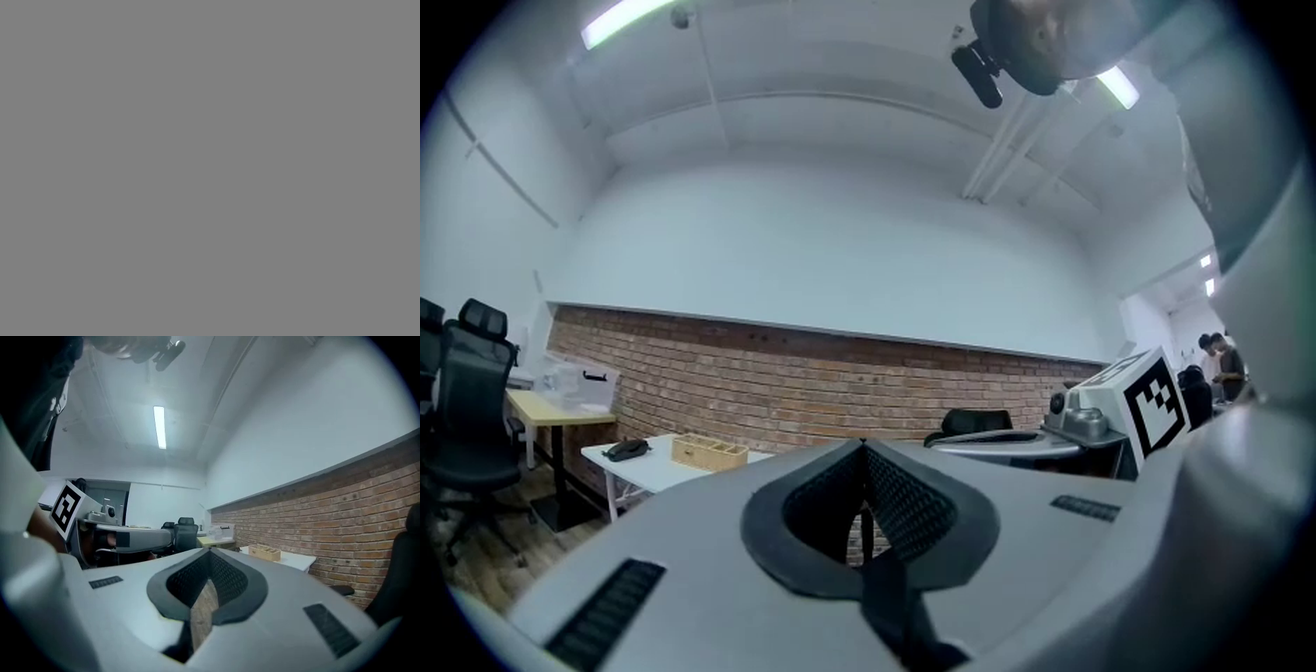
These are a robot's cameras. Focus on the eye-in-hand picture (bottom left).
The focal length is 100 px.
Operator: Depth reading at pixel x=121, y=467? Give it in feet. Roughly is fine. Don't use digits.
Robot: Eight feet.
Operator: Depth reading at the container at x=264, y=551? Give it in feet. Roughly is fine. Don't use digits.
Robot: Two feet.
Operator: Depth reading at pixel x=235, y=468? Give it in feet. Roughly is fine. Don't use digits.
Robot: Six feet.
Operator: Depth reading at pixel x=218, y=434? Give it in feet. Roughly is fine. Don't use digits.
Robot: Seven feet.
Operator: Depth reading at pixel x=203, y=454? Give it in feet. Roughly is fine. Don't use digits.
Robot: Ten feet.
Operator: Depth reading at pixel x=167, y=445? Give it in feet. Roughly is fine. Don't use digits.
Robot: Eight feet.
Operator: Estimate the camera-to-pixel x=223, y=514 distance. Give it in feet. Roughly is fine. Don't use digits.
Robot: Eight feet.
